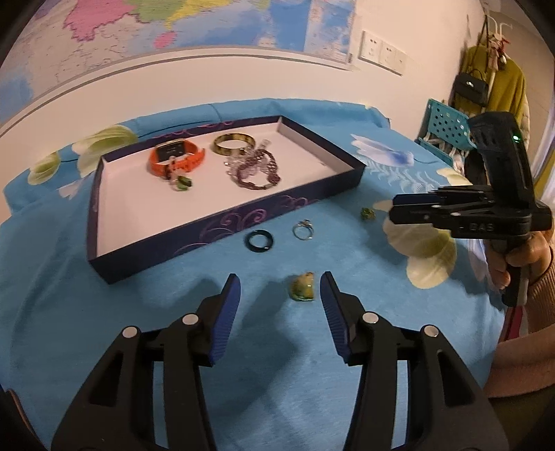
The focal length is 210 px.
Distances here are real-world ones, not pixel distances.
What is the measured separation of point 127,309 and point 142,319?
0.051 ft

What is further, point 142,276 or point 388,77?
point 388,77

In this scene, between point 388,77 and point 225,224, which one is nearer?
point 225,224

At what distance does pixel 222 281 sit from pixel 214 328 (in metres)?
0.076

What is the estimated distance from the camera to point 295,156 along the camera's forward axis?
29.3 cm

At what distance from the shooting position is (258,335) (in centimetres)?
12.2

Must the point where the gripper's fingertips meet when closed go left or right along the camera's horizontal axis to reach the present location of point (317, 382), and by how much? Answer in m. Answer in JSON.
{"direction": "right", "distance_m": 0.023}

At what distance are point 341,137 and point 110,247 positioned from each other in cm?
40.0

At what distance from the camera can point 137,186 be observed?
0.674 feet

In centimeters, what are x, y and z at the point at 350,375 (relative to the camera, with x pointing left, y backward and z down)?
(-4.6, -10.6, 9.8)

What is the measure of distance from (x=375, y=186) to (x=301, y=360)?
237 mm

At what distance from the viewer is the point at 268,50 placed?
0.306m

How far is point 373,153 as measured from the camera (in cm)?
34.3

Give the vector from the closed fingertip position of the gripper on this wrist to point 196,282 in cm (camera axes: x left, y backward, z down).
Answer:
(6.0, -1.2, 0.8)

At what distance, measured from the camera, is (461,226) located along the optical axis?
120 mm

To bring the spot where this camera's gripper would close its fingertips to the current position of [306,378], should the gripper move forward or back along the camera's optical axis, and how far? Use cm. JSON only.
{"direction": "back", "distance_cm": 2.6}

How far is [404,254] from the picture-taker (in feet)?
0.612

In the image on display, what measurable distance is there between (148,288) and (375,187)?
0.281m

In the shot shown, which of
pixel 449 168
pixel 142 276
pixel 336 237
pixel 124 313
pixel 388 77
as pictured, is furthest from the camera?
pixel 388 77

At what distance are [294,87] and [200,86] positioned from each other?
203 millimetres

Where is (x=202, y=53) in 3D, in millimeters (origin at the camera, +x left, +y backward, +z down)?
(129, -255, -283)

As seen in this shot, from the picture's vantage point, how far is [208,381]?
95mm

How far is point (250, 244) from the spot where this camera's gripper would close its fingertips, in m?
0.052

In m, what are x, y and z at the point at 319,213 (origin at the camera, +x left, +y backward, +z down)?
(-0.041, -0.214, -0.011)

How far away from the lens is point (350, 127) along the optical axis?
1.455ft

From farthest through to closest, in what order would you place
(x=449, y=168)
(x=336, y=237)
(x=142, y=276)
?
(x=449, y=168) > (x=336, y=237) > (x=142, y=276)
